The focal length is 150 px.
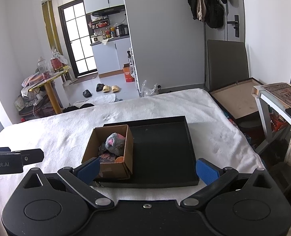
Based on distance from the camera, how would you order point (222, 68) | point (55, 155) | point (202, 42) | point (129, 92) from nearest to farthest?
point (55, 155), point (222, 68), point (202, 42), point (129, 92)

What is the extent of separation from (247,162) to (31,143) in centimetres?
109.1

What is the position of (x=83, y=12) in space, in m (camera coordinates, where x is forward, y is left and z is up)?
(2.305, 1.268, 2.199)

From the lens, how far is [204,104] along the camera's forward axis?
748 millimetres

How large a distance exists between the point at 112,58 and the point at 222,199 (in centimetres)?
285.5

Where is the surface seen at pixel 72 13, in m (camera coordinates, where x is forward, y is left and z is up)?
(2.283, 1.520, 2.196)

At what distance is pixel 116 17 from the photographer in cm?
245.4

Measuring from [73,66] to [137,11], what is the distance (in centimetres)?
224.6

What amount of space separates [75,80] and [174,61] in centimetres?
231.7

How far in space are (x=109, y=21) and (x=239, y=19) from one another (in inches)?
99.04

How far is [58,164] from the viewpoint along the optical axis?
55.2cm

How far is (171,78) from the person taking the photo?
175.4cm

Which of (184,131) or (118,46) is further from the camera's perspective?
(118,46)

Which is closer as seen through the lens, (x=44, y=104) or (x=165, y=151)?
(x=165, y=151)

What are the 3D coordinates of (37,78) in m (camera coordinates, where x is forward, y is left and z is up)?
(0.985, 0.903, 0.336)

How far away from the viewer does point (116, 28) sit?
2472mm

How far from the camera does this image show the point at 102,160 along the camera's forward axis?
0.498 metres

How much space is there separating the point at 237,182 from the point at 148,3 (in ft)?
5.621

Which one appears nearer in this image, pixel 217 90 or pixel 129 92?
pixel 217 90

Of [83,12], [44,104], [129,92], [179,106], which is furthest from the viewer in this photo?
[83,12]

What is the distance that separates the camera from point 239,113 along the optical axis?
0.655 metres

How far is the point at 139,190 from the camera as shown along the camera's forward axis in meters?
0.425

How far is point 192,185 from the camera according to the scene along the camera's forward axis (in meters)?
0.403
